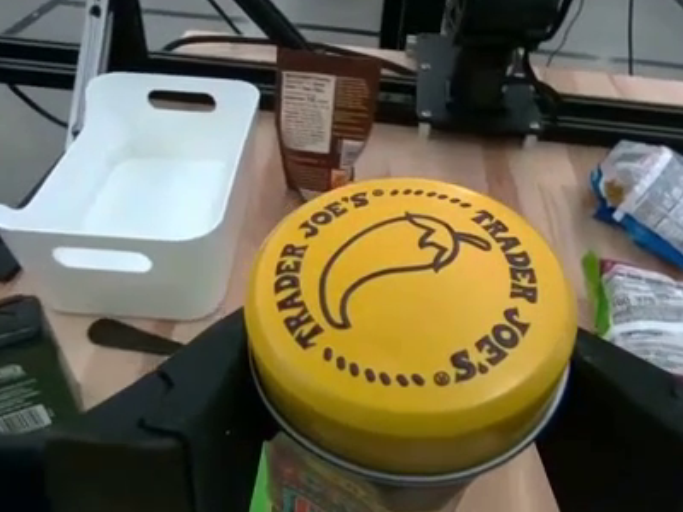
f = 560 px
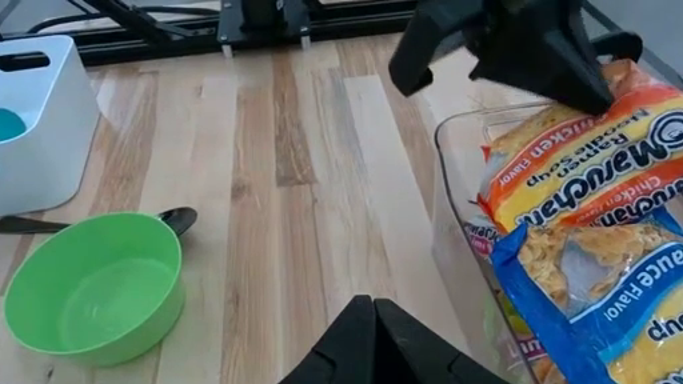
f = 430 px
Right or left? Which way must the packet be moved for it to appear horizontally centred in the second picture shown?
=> left
